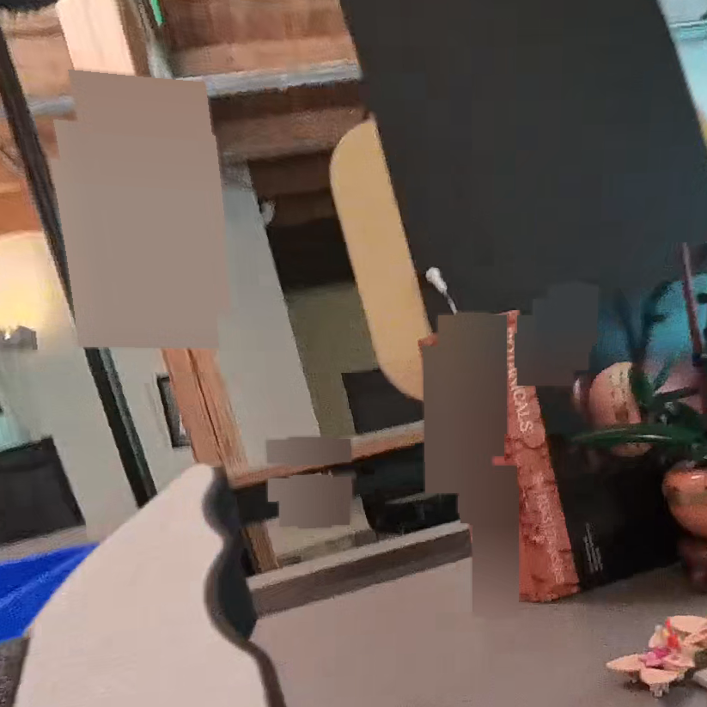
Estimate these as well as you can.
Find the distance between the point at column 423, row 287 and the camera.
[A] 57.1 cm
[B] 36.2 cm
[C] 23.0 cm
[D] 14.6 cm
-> [A]
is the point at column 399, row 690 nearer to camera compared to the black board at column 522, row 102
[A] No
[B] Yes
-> [B]
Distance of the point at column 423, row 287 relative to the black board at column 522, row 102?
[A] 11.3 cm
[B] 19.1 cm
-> [B]
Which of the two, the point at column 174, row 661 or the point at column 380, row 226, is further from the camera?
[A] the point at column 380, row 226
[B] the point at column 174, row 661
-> [A]
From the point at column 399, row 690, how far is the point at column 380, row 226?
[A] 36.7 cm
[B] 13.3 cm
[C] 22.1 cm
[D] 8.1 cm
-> [A]
